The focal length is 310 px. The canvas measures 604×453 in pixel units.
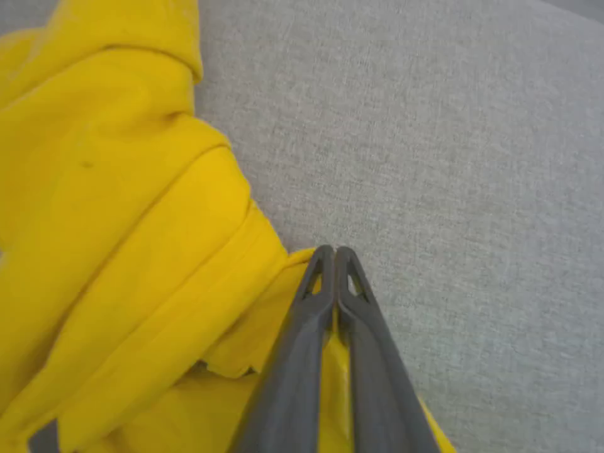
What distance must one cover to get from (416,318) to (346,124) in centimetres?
8.6

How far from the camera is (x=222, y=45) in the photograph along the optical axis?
142 millimetres

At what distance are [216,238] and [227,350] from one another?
3.4 cm

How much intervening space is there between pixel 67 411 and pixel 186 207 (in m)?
0.063

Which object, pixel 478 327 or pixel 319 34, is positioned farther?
pixel 319 34

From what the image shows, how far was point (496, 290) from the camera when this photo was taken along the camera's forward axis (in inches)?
4.74

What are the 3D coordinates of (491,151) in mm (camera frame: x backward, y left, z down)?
(-137, -88, -35)

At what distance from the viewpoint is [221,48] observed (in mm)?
142

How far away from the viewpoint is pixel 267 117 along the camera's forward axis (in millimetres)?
133

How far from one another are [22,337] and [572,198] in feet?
0.689

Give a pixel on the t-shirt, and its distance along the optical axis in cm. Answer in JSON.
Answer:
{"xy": [108, 252], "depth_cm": 8.5}

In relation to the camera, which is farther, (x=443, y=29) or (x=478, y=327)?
(x=443, y=29)

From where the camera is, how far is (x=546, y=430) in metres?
0.109

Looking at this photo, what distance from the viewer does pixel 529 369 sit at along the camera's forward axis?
4.49 inches

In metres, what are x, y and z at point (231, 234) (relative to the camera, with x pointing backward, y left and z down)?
(-0.092, 0.020, 0.002)

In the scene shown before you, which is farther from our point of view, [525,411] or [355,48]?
[355,48]

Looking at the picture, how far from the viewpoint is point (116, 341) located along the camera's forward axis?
85 mm

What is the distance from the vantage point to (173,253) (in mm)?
88
